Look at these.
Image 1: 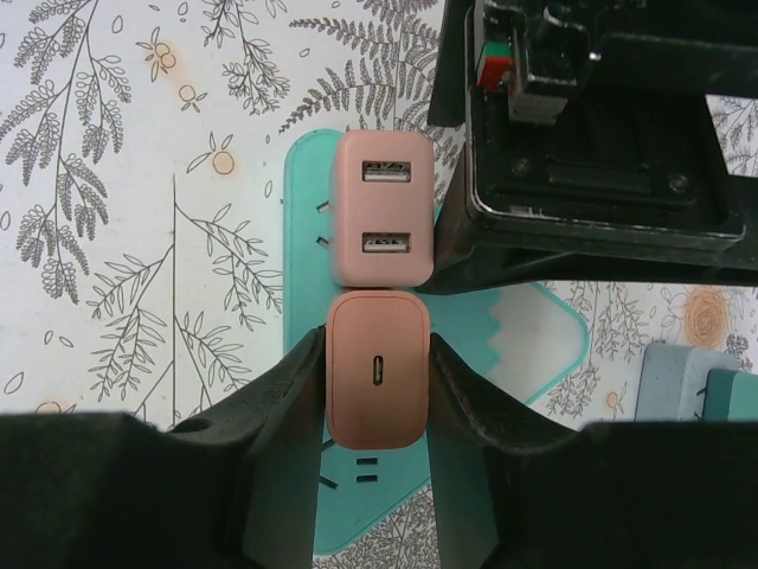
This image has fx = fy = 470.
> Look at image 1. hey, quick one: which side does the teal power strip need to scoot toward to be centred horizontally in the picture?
left
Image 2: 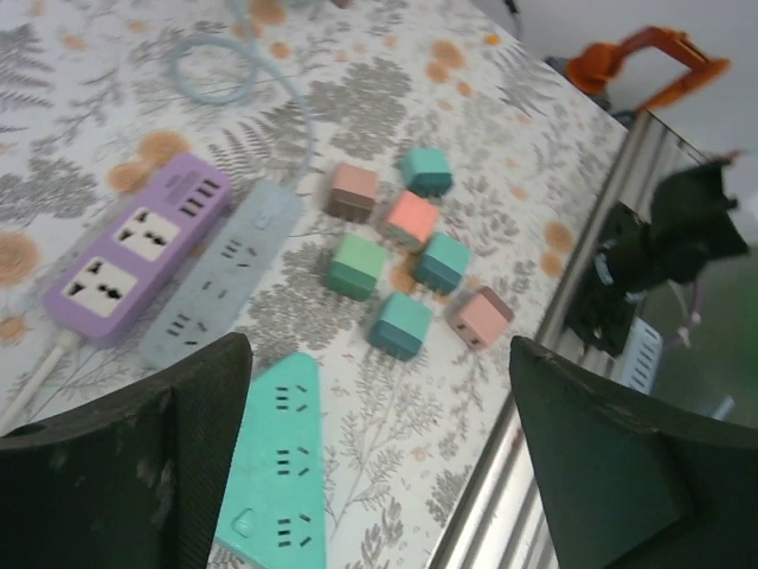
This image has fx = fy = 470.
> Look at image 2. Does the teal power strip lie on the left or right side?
left
